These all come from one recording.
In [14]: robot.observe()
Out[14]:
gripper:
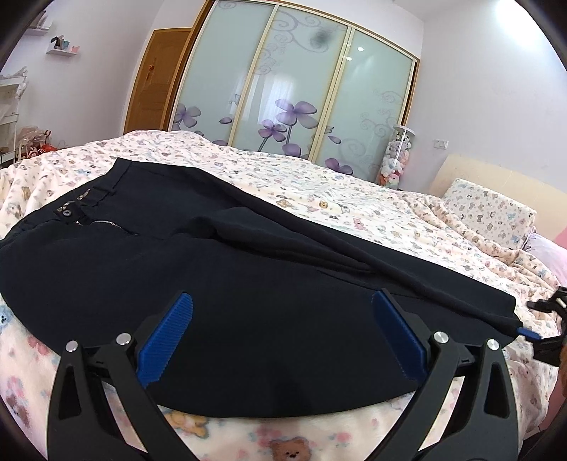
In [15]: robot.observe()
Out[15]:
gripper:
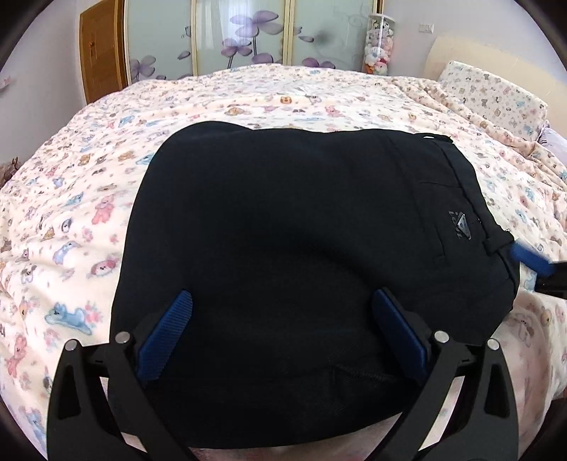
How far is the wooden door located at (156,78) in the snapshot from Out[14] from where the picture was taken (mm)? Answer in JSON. {"value_mm": 2072}
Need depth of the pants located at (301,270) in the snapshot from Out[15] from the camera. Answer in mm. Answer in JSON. {"value_mm": 112}
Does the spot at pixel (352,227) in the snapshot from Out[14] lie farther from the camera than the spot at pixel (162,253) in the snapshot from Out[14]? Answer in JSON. {"value": true}
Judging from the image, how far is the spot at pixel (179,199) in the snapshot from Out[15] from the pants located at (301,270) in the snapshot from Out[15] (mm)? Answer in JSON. {"value_mm": 88}
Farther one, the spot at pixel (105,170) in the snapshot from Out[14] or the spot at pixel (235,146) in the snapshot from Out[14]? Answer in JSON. {"value": "spot at pixel (235,146) in the snapshot from Out[14]"}
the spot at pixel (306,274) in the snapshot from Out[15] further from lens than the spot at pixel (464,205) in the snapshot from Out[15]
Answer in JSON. {"value": false}
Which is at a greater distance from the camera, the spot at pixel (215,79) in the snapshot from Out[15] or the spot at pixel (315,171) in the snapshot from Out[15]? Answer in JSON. {"value": "spot at pixel (215,79) in the snapshot from Out[15]"}
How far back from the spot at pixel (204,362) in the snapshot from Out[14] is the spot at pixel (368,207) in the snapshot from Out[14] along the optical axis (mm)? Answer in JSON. {"value_mm": 623}
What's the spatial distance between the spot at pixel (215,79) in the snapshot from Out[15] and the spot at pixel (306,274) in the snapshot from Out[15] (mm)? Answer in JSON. {"value_mm": 997}
